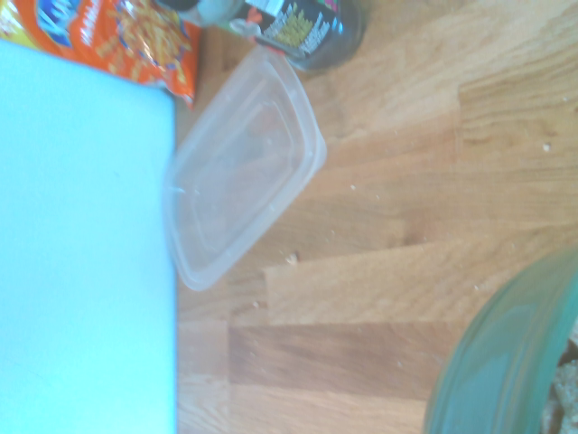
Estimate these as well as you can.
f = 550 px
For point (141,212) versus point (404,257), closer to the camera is point (404,257).
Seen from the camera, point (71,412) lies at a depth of 46.9 cm.
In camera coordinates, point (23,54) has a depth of 47.0 cm.
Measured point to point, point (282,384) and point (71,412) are 18.8 cm apart.
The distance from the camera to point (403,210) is 35.7 cm.
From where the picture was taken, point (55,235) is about 48.4 cm away.
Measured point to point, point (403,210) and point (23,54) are 34.7 cm apart.
